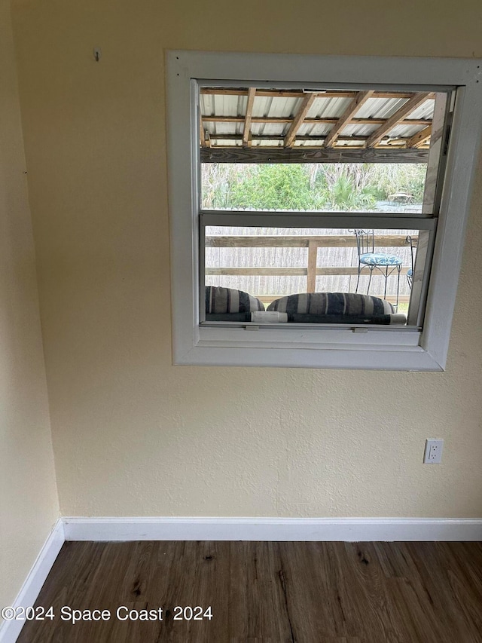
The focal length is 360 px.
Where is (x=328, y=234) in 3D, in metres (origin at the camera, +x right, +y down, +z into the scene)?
(0.35, -0.34, 1.41)

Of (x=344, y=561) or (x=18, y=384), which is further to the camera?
(x=344, y=561)

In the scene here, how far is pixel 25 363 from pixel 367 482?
148 cm

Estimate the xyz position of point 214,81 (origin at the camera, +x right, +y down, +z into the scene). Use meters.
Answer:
(-0.09, -0.84, 1.26)

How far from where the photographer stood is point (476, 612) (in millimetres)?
1323

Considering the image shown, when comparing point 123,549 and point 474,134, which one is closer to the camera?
point 474,134

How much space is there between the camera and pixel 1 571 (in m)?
1.17

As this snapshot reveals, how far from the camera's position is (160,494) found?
157cm

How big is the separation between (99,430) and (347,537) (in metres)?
1.20

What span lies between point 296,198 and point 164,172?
50 centimetres

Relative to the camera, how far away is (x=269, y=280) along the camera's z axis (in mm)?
1464

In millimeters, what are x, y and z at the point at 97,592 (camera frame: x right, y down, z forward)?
(-551, 1042, 1372)

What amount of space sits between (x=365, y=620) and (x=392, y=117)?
73.0 inches

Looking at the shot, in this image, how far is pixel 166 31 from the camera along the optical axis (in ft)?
3.92

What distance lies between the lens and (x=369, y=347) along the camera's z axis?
1.47 m

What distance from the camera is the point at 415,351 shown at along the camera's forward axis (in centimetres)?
146

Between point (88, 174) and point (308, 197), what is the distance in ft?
2.68

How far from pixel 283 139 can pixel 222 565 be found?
5.67ft

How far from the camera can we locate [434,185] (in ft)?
4.45

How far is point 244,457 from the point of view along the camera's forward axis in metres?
1.54

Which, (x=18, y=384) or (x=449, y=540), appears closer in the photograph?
(x=18, y=384)
